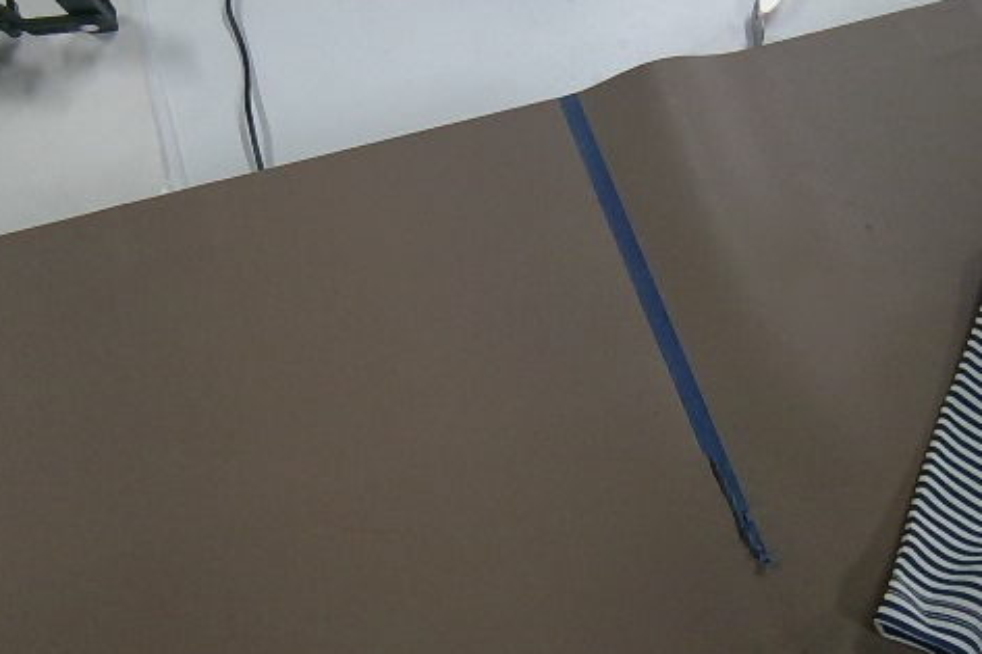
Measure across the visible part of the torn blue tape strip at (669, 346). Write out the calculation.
Actual span ≈ 25.0 cm
Edges: (566, 99), (762, 566)
Span in pixels = √((762 - 566)² + (566 - 99)²) = 506 px
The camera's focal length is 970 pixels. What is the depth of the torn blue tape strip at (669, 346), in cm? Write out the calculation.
Distance from the camera = focal length · actual span / span in pixels = 970 · 25.0 / 506 = 47.9 cm
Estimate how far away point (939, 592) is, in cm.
41.7
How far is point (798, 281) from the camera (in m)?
0.474
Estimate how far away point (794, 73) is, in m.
0.514
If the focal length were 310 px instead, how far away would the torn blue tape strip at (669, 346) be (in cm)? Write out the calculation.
Distance from the camera = focal length · actual span / span in pixels = 310 · 25.0 / 506 = 15.3 cm
